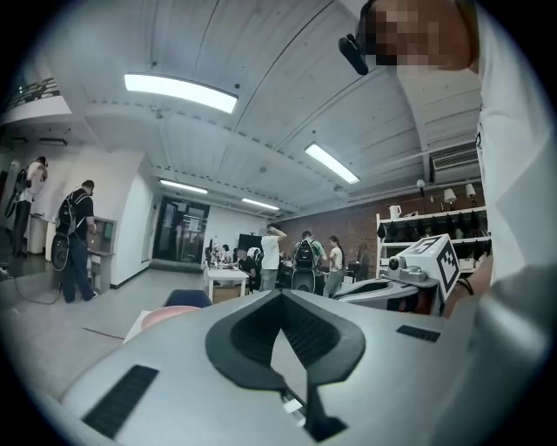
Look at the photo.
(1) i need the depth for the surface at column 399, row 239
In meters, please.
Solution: ~1.80 m
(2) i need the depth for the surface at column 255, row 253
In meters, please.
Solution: ~3.89 m
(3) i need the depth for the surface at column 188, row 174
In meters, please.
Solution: ~3.08 m
